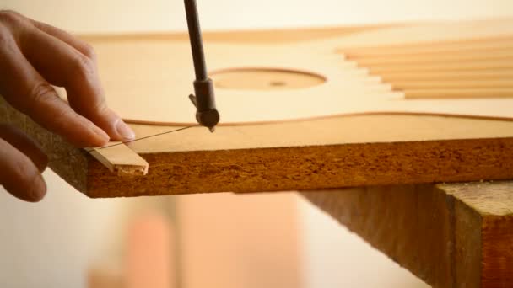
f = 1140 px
How long is the circular hole in wood in reality?
roughly 10.3 centimeters
Of the two, the small wooden block at (x=120, y=159) and the circular hole in wood, which is closest to the camera?
the small wooden block
Is the small wooden block at (x=120, y=159) more than 3 centimeters wide, edge to edge?
no
Estimate how far the circular hole in wood at (x=265, y=79) lies from the small wooden block at (x=120, y=159) in the physical scene.
roughly 31.6 centimeters
